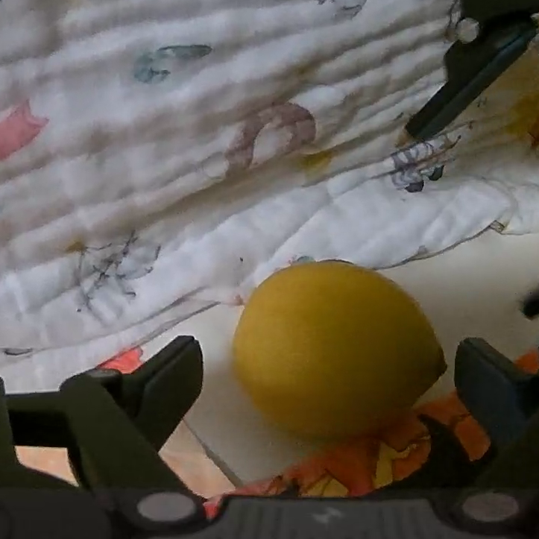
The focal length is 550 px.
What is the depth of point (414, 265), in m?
0.243
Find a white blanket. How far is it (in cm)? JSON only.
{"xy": [89, 36], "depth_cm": 13.8}
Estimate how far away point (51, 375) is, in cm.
16.9
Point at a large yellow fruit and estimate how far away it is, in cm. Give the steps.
Position in the image: (333, 349)
Edges: (253, 401), (408, 295)
Size in the image = sqrt((408 - 253)^2 + (401 - 295)^2) = 188 px
Real size: about 5.6 cm
Distance from the camera = focal length * real size / size in the image = 550 * 5.6 / 188 = 16.4 cm
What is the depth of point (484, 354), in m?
0.129
